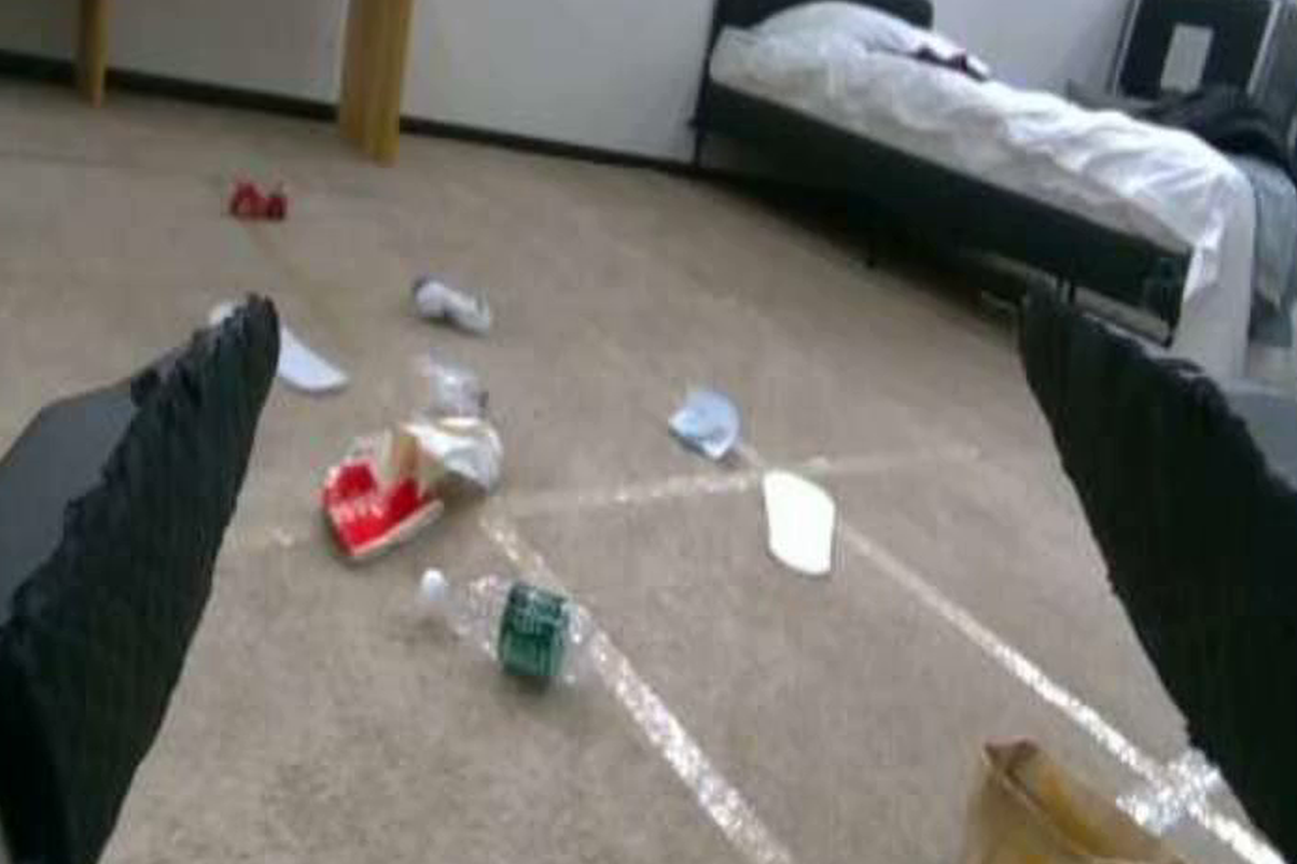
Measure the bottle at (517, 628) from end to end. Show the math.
Real span ≈ 18.4 cm
Edges: (419, 596), (591, 653)
Span in pixels = sqrt((591 - 419)^2 + (653 - 596)^2) = 181 px
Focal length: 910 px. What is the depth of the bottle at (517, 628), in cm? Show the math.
Depth = focal length * real span / span in pixels = 910 * 18.4 / 181 = 92.5 cm
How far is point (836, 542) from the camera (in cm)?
130.6
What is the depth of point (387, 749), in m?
0.762
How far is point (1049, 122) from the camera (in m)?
2.762
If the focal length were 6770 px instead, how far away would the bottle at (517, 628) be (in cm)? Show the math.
Depth = focal length * real span / span in pixels = 6770 * 18.4 / 181 = 688.2 cm
